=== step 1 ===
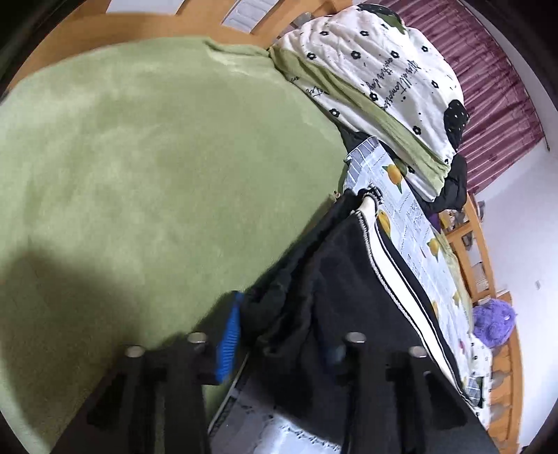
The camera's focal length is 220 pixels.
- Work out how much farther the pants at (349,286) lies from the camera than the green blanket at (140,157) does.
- 0.049 meters
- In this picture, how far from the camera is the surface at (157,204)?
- 0.108 meters
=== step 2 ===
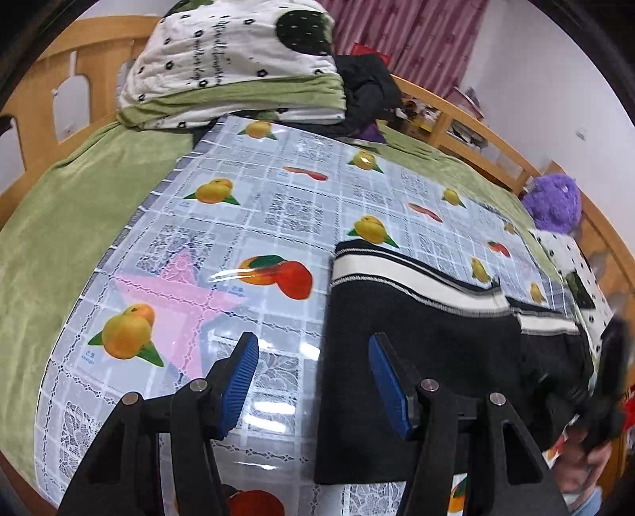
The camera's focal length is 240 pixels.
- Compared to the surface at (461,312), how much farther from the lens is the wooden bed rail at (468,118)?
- 0.508 meters
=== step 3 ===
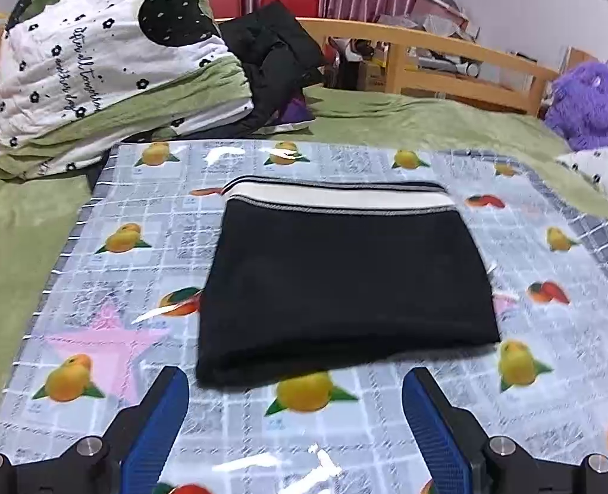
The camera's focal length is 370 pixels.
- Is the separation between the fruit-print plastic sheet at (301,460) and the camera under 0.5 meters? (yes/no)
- Yes
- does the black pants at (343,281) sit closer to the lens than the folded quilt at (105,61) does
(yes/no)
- Yes
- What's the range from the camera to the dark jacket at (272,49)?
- 0.802 meters
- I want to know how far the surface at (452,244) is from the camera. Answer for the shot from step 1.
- 0.932 meters
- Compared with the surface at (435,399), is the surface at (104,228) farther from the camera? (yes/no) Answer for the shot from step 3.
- Yes
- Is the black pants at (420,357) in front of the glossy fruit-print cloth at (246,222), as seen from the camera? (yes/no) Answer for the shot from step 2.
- Yes
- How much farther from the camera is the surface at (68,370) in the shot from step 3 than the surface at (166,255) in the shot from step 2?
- 0.071 meters
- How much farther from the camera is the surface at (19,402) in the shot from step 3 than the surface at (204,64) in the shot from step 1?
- 0.046 meters
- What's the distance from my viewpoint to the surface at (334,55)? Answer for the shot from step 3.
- 1.779 meters
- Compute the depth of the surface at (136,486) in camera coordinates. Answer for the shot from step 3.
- 0.066 meters
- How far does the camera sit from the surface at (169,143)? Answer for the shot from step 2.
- 0.425 meters
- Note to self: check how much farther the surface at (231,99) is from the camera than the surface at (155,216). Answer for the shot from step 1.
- 0.112 meters
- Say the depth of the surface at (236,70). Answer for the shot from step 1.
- 0.280 meters
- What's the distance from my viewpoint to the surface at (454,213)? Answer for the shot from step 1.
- 1.499 meters
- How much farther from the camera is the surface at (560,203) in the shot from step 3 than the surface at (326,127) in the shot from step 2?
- 0.150 meters
